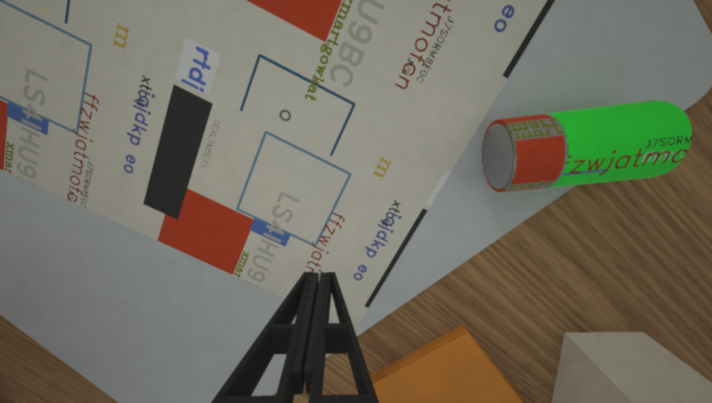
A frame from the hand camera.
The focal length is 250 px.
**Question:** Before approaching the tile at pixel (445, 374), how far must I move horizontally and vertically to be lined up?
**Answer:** Right by 59 mm, down by 72 mm.

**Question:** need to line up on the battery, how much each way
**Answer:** Right by 83 mm, up by 46 mm.

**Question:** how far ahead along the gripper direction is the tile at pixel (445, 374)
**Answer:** 14 mm.

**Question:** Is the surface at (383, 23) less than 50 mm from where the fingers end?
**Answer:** Nope.

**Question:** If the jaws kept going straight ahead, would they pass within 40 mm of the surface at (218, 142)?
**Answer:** Nope.

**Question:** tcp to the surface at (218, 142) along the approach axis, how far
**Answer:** 40 mm.

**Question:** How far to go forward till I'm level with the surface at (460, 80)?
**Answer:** 35 mm.

